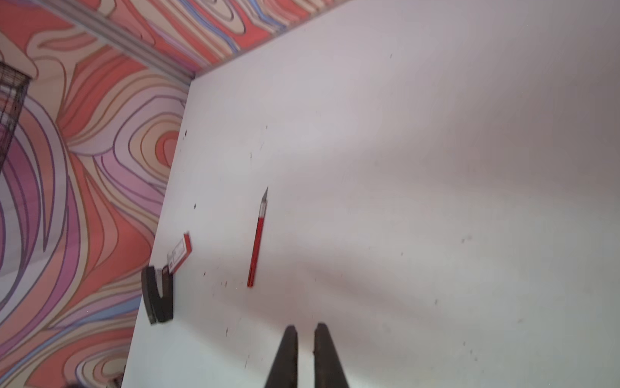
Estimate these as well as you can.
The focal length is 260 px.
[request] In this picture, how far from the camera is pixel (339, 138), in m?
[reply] 0.33
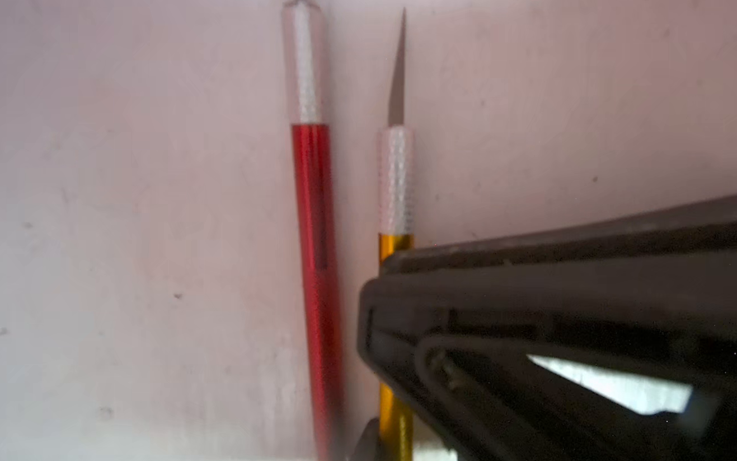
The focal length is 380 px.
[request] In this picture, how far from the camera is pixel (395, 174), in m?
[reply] 0.08
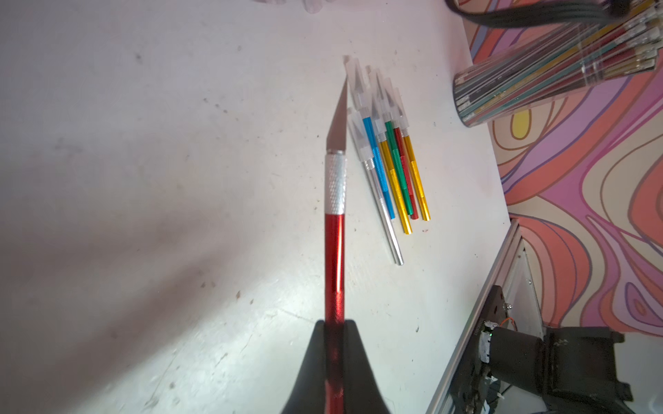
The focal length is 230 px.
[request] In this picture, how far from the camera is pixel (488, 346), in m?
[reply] 0.31
